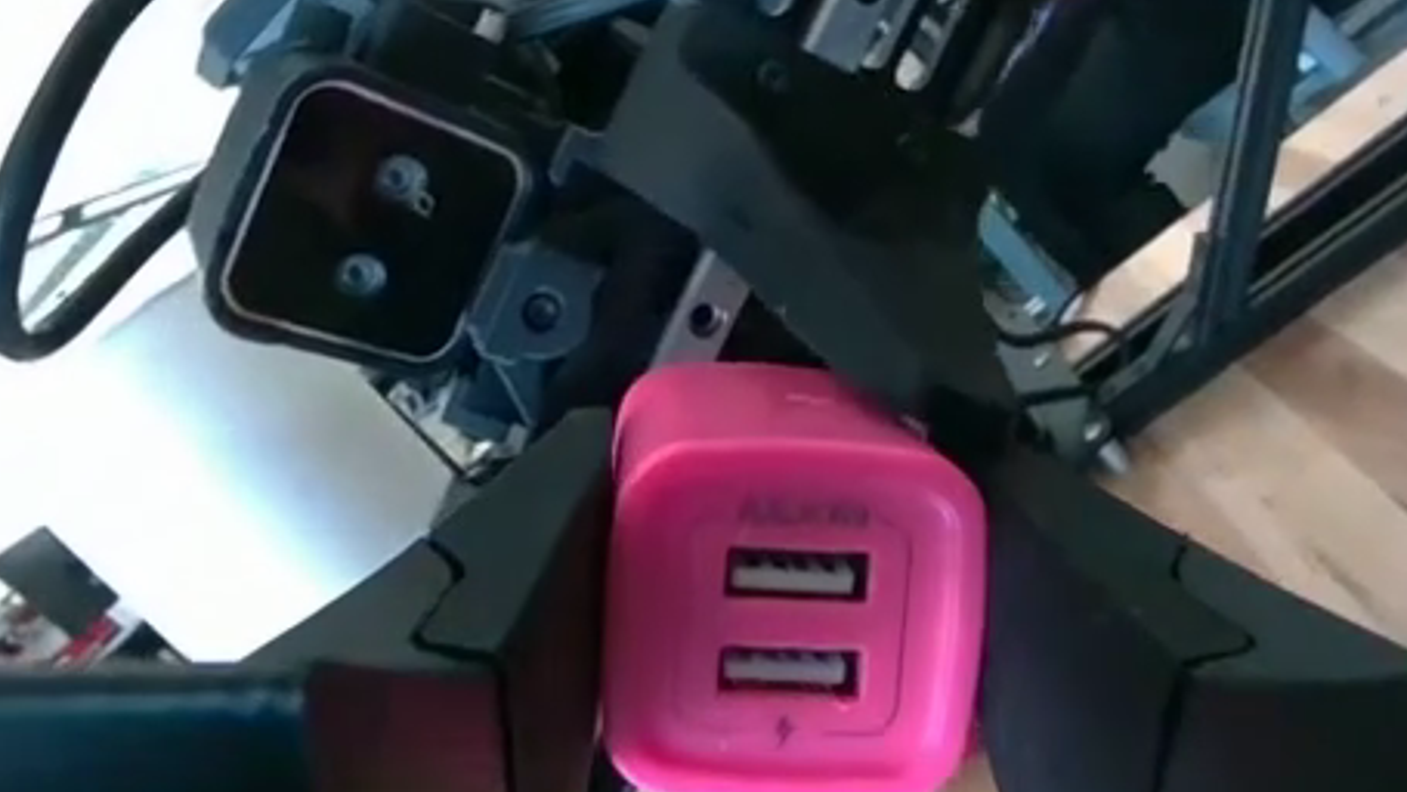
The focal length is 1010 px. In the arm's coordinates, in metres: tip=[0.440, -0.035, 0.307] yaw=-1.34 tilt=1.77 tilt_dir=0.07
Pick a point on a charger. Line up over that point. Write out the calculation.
Charger: at (796, 580)
Where the gripper would land: (785, 478)
Offset right in the picture ≈ -0.001 m
Offset up in the picture ≈ -0.027 m
Picture right, in the arm's axes = (cos(yaw), sin(yaw)) = (cos(-1.34), sin(-1.34)) = (0.229, -0.973)
Picture up, in the arm's axes = (-sin(yaw), cos(yaw)) = (0.973, 0.229)
Move = offset right × picture right + offset up × picture up = -0.001 × (0.229, -0.973) + (-0.027) × (0.973, 0.229) = (-0.026, -0.005) m
Target = tip + move = (0.440, -0.035) + (-0.026, -0.005) = (0.414, -0.040) m
Length of the move = √((-0.026)² + (-0.005)²) = 0.026 m
Lined up before the move (within 0.02 m)? 0.026 ≥ 0.02, so no
